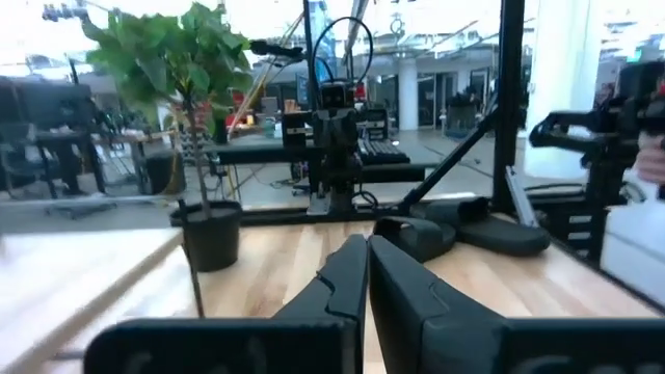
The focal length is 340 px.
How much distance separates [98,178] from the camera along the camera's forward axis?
3492 millimetres

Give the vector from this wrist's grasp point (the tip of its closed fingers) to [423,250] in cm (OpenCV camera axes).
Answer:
(13.0, 7.7, 42.6)

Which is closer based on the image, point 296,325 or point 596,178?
point 296,325

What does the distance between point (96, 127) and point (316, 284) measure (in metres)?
4.252

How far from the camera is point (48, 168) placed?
3.428m

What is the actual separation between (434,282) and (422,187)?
70.4 cm

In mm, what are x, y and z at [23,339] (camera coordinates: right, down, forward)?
(-169, 80, 180)

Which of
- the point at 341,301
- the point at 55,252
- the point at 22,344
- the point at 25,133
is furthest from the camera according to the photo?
the point at 25,133

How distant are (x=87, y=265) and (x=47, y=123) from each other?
417.9 cm

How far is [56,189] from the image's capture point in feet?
11.430

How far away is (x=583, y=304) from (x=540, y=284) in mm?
57

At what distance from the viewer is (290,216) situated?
2.464ft

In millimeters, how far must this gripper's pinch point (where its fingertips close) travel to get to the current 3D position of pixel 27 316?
224

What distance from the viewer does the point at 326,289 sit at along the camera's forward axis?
6.9 cm

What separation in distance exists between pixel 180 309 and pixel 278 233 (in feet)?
0.924

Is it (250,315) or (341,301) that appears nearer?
(341,301)

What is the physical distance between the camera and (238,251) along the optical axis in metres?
0.613

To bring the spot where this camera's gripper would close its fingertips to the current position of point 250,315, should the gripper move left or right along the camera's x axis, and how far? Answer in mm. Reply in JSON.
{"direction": "left", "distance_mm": 124}

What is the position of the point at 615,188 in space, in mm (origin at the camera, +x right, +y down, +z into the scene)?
(599, -4, 712)

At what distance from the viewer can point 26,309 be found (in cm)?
20.9

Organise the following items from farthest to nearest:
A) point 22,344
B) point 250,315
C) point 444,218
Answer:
1. point 444,218
2. point 250,315
3. point 22,344

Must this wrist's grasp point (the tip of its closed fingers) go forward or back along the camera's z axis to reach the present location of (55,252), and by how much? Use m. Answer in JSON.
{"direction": "forward", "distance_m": 0.181}

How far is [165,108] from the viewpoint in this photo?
0.541m

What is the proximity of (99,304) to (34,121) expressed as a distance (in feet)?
14.086

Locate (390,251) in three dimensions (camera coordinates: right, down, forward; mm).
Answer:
(15, 17, 90)

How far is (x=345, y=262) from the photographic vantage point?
83 millimetres

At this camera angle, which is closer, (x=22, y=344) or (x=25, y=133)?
(x=22, y=344)
